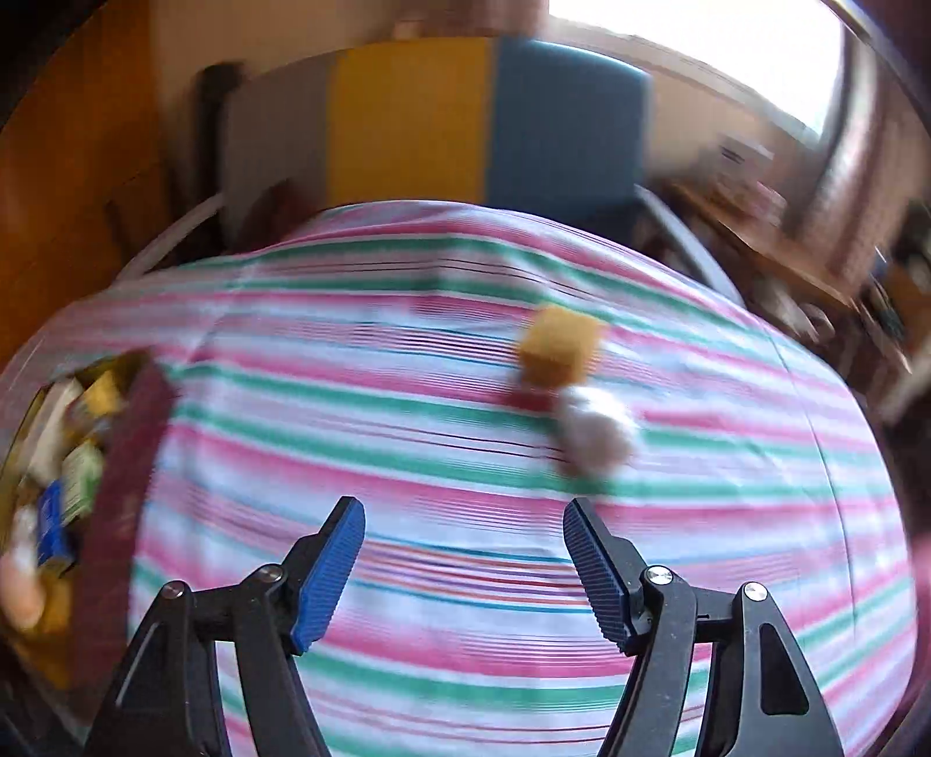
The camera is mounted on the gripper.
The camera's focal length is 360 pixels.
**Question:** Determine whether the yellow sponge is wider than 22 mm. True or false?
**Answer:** true

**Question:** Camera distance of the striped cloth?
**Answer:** 286 mm

